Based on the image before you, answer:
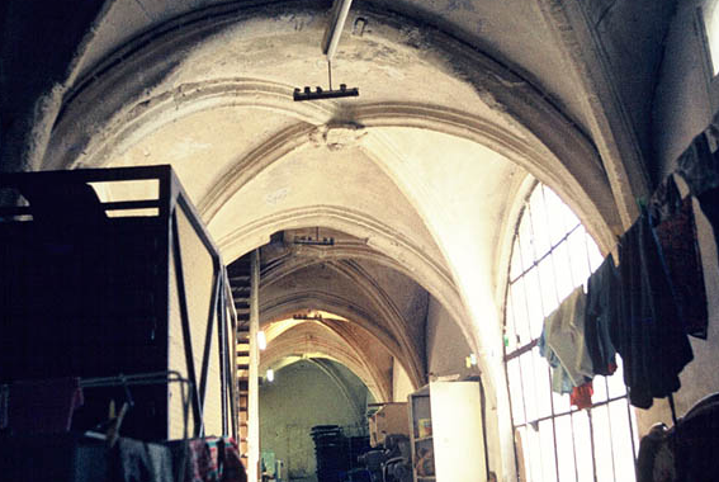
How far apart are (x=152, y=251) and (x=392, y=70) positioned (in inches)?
179

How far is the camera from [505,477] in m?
10.5

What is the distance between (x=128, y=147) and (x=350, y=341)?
569 inches

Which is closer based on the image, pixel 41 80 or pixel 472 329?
pixel 41 80

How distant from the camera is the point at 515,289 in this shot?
10.5 metres

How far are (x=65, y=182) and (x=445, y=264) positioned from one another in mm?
8046

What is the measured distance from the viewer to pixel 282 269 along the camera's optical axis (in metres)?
14.7

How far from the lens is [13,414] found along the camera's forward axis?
345 cm

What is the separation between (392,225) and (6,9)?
295 inches

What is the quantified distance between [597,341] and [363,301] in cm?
1163

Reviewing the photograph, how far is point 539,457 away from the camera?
969 cm

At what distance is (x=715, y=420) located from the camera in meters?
3.90

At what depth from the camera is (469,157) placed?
32.8 feet

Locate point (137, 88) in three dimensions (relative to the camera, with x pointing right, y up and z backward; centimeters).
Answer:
(-187, 129, -660)

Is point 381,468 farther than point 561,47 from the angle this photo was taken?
Yes

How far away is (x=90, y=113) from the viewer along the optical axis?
6.39 meters

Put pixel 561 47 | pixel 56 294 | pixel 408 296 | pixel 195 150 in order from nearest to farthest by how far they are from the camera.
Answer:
1. pixel 56 294
2. pixel 561 47
3. pixel 195 150
4. pixel 408 296

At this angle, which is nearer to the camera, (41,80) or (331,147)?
(41,80)

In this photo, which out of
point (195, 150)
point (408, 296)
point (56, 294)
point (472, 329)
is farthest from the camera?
point (408, 296)

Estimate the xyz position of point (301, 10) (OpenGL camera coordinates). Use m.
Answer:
(-0.52, 2.04, -6.97)

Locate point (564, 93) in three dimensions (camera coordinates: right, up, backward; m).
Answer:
(1.80, 1.29, -6.90)

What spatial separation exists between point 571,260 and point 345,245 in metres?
6.19

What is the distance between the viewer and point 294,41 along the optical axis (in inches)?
293
